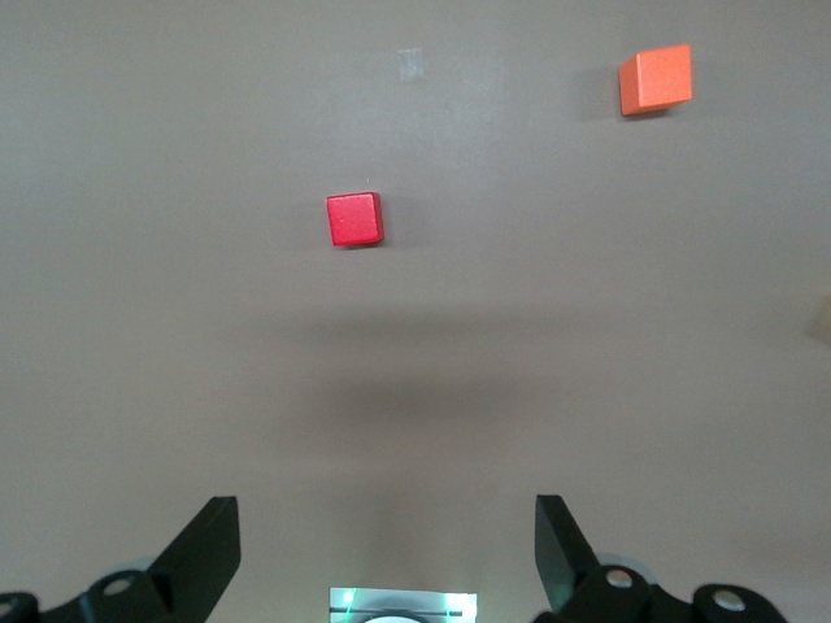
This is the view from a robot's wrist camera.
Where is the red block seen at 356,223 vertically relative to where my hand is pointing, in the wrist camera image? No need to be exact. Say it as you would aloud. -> thirteen centimetres up
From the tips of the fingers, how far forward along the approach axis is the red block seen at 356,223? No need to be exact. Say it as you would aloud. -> thirty-six centimetres
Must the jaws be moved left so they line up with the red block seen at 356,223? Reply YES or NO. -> YES
